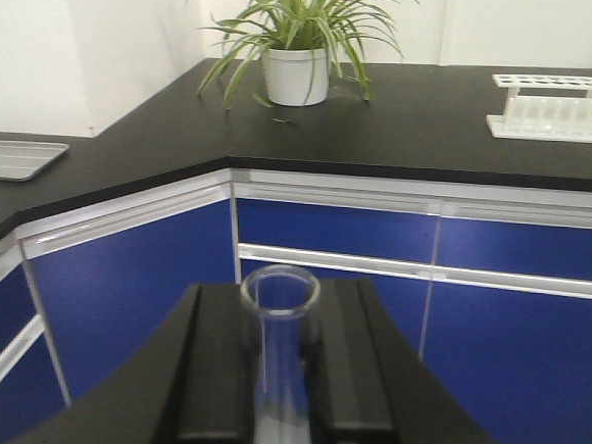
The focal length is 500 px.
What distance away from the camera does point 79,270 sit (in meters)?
0.862

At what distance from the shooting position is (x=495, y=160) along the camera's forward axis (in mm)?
878

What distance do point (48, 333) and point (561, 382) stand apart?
1004 millimetres

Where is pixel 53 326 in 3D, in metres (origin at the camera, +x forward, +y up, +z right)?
(0.881, -0.182, -0.423)

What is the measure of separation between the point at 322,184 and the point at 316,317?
0.828 metres

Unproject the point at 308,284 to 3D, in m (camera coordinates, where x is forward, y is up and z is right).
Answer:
(0.104, -0.013, 0.003)

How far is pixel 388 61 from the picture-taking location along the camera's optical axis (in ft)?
4.846

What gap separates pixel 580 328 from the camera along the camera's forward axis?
99.8 centimetres

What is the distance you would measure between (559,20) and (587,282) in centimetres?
78.9

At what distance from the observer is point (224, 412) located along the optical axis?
0.266ft

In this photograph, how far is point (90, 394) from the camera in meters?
0.075

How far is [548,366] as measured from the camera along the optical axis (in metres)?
1.061

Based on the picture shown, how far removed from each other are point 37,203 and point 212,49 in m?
0.949

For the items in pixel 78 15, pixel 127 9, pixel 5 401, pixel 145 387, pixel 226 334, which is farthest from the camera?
pixel 127 9

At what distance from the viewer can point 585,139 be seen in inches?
37.20

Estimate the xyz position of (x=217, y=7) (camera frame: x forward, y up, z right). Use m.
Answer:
(1.479, 0.647, -0.234)

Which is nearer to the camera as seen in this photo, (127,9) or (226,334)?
(226,334)

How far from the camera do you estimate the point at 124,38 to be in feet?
3.447

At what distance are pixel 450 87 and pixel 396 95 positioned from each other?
0.500 feet

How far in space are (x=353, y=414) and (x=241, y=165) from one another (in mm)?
850

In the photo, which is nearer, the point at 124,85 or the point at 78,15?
the point at 78,15

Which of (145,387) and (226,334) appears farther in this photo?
(226,334)

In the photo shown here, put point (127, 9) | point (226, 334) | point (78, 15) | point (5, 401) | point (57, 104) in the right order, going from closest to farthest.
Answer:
point (226, 334) → point (5, 401) → point (78, 15) → point (57, 104) → point (127, 9)
